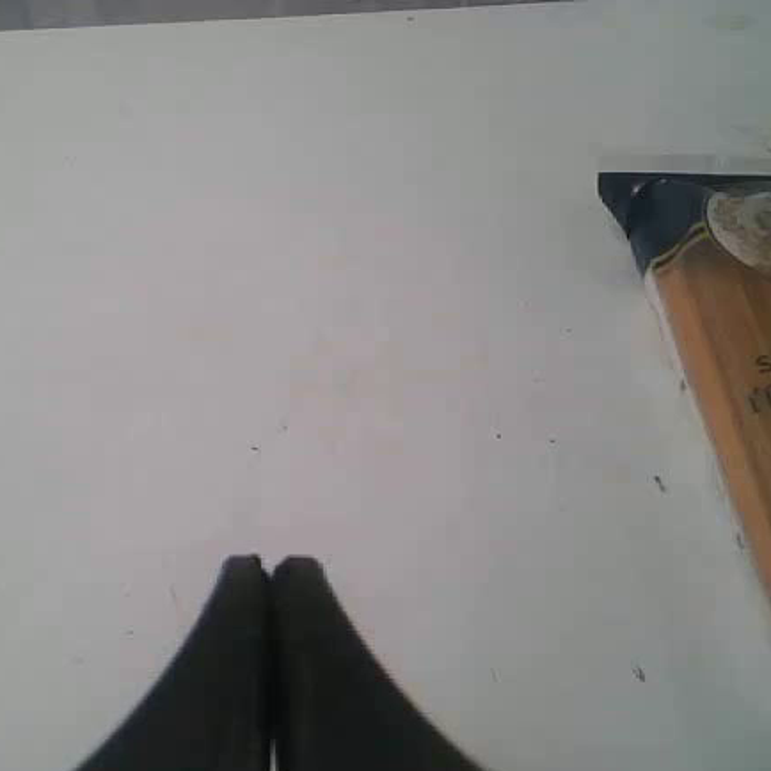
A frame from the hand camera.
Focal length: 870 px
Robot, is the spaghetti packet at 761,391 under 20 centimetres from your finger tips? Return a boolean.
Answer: False
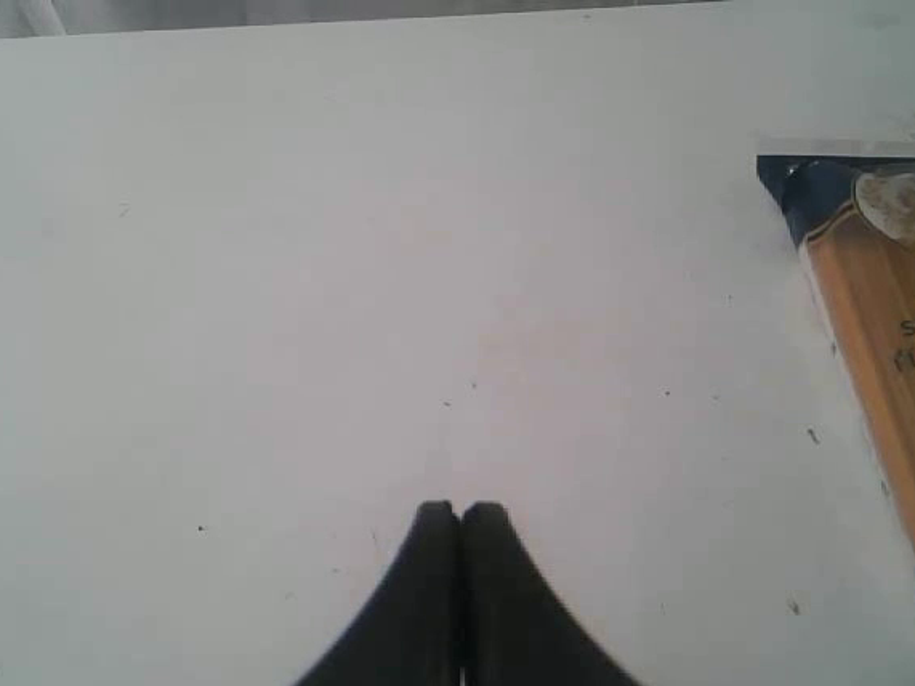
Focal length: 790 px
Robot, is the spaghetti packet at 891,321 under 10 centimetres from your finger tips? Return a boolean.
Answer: False
